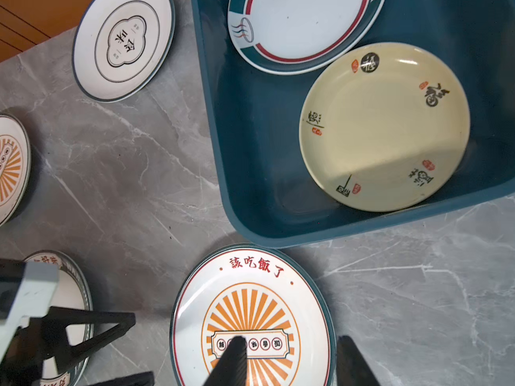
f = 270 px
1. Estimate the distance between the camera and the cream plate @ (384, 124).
26.3 cm.
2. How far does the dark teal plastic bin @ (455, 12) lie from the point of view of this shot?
24.5 cm.
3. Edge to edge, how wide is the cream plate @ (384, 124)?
15.3 cm.
